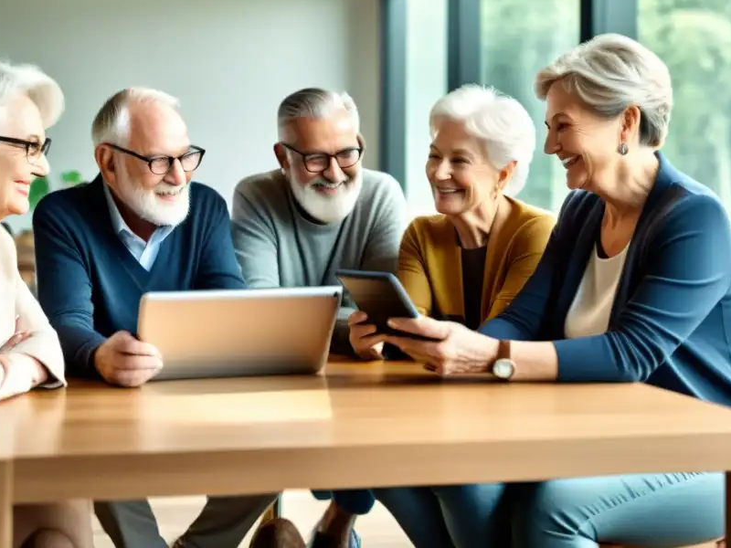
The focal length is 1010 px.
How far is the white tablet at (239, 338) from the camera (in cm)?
178.3
